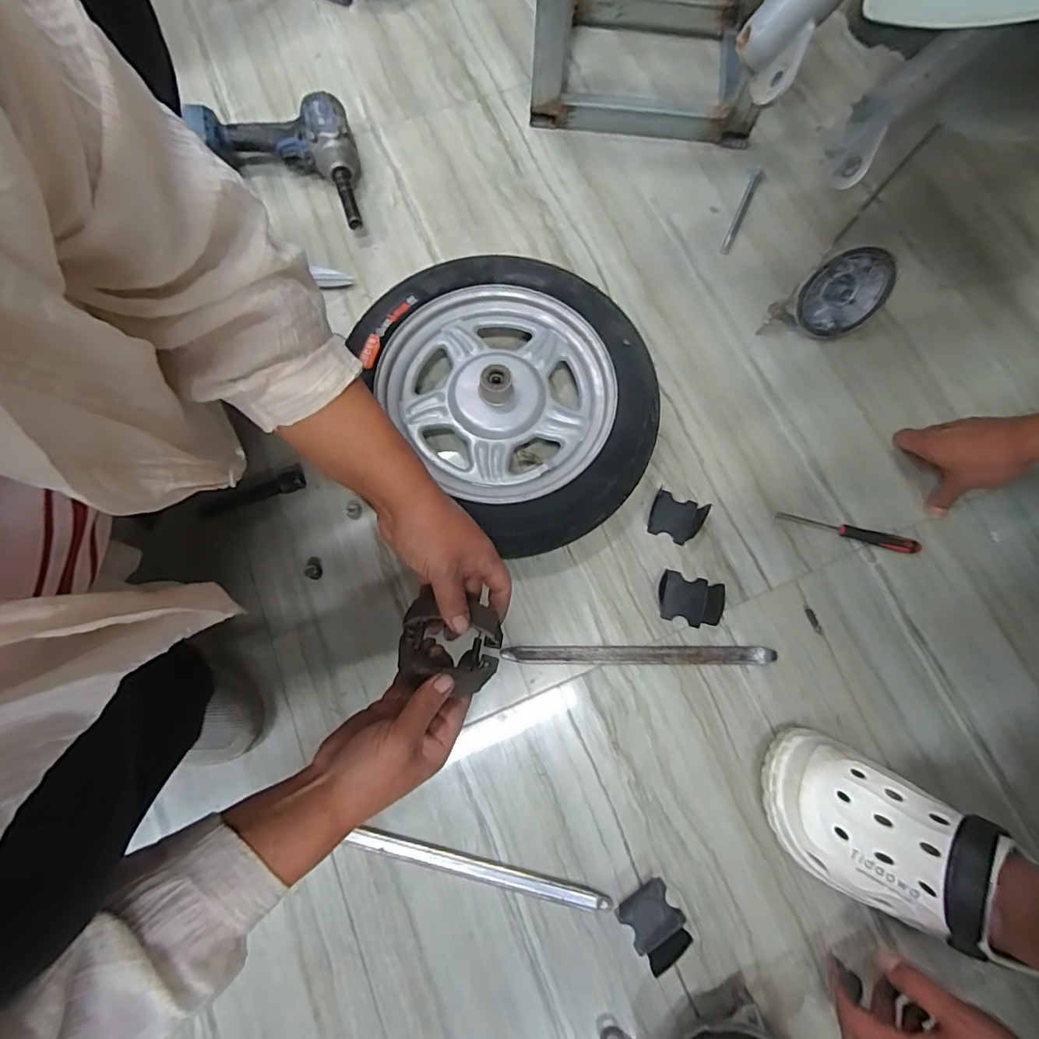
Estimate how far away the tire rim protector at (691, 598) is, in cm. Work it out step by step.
Opposite edges: (657, 592), (724, 610)
True size ≈ 7.6 cm
Size in pixels = √((724 − 657)² + (610 − 592)²) = 69 px
Focal length ≈ 510 px
Depth = focal length × true size ÷ size in pixels = 510 × 7.6 ÷ 69 = 56.2 cm
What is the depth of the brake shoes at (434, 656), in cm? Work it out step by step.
Opposite edges: (399, 637), (499, 657)
True size ≈ 8.5 cm
Size in pixels = √((499 − 399)² + (657 − 637)²) = 102 px
Depth = focal length × true size ÷ size in pixels = 510 × 8.5 ÷ 102 = 42.5 cm
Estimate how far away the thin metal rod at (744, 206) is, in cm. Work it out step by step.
Opposite edges: (760, 168), (721, 254)
True size ≈ 13.1 cm
Size in pixels = √((760 − 721)² + (254 − 168)²) = 94 px
Depth = focal length × true size ÷ size in pixels = 510 × 13.1 ÷ 94 = 71.1 cm
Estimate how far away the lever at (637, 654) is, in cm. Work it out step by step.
Opposite edges: (499, 654), (776, 654)
True size ≈ 29.7 cm
Size in pixels = 776 − 499 = 277 px
Depth = focal length × true size ÷ size in pixels = 510 × 29.7 ÷ 277 = 54.7 cm
